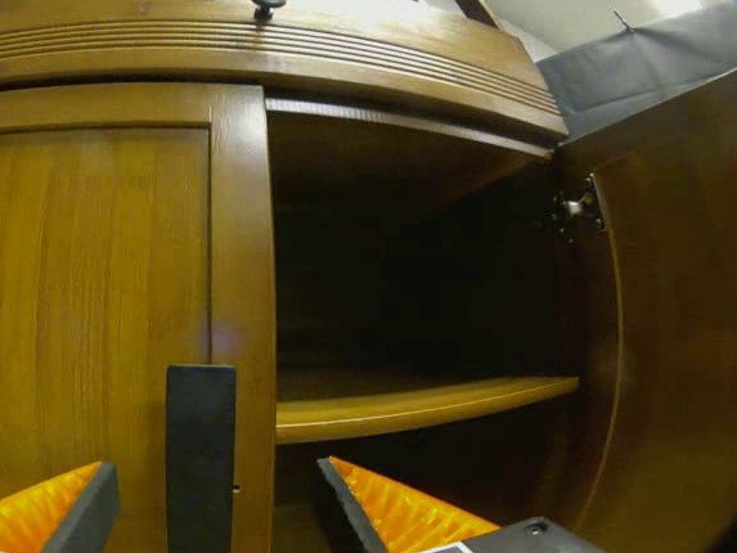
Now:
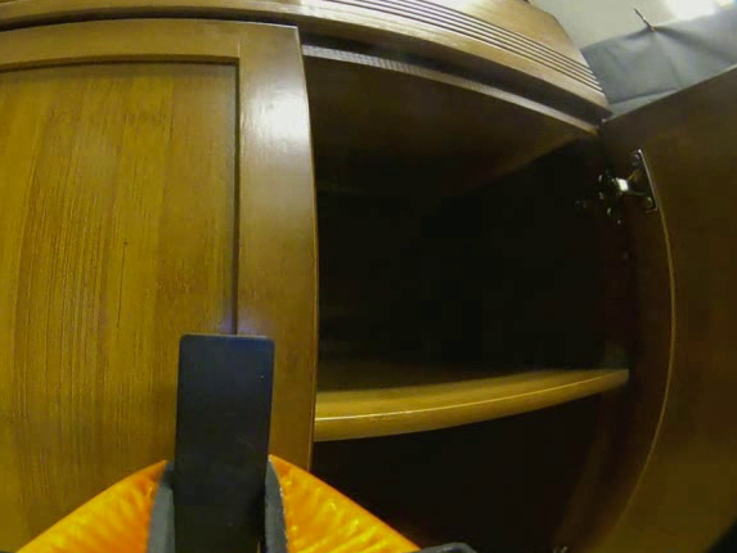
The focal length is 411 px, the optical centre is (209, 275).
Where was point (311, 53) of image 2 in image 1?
[275, 107]
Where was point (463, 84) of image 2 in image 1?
[418, 125]
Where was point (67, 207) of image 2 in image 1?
[71, 259]
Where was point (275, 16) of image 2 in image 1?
[243, 74]
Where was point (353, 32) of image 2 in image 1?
[314, 84]
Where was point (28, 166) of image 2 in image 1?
[37, 223]
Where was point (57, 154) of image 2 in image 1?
[60, 213]
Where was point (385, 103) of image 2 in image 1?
[345, 143]
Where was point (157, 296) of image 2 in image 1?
[147, 330]
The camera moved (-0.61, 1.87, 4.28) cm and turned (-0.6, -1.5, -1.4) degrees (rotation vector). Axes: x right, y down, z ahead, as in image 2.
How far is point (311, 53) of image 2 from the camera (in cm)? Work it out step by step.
Match in image 1: (275, 107)
Lens distortion: too large to triangulate
Estimated depth: about 19.8 cm
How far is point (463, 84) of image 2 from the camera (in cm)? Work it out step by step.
Match in image 1: (418, 125)
Lens distortion: too large to triangulate
Estimated depth: about 20.1 cm
